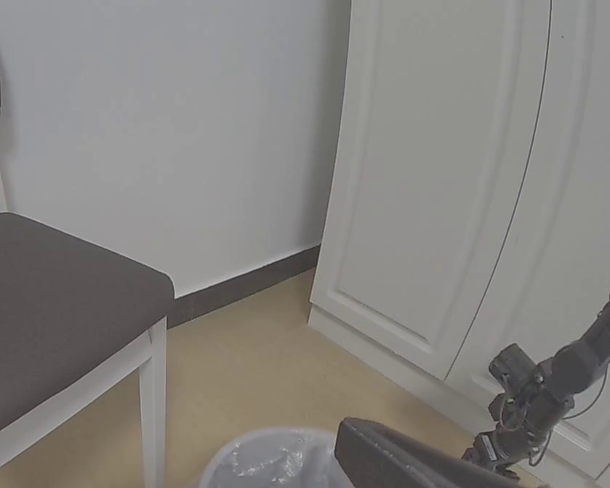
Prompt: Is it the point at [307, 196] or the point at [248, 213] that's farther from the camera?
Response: the point at [307, 196]

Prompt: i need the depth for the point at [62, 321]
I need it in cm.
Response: about 27.7 cm

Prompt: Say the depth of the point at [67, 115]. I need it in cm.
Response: about 55.0 cm

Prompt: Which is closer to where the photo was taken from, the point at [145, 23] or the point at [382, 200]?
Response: the point at [145, 23]

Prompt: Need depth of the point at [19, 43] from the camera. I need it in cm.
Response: about 43.5 cm

